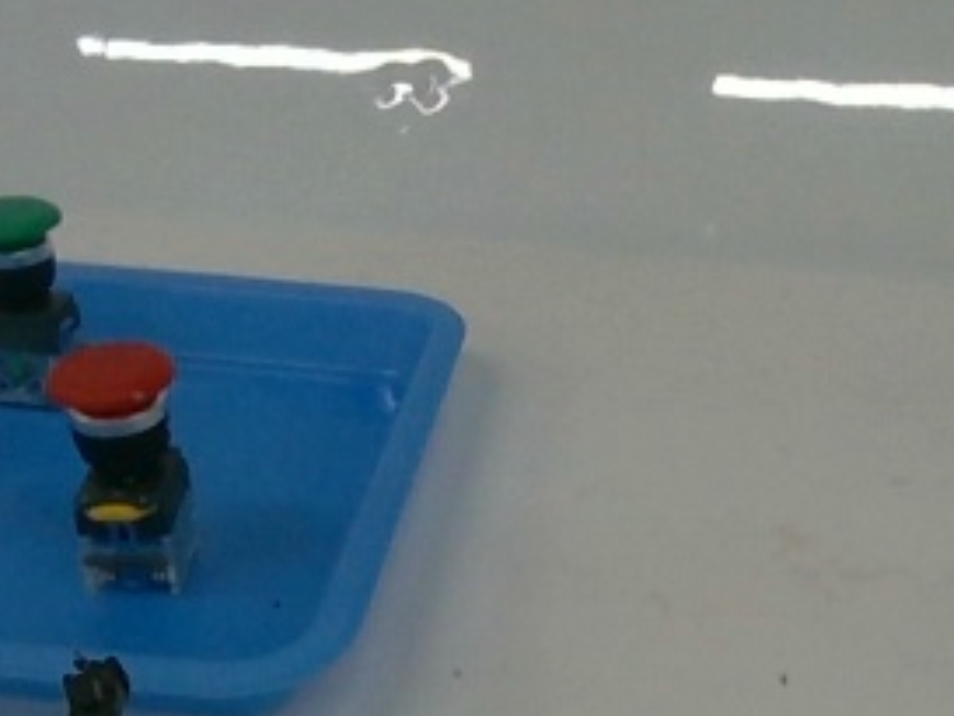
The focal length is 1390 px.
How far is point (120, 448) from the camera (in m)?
0.425
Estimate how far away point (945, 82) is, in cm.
73.6
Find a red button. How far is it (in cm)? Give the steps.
Position in the image: (110, 378)
Endpoints: (50, 380), (172, 380)
Size in pixels = 172 - 50 = 122 px
True size ≈ 3.7 cm
Depth = focal length * true size / size in pixels = 1390 * 3.7 / 122 = 42.2 cm
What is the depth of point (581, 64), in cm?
74.4
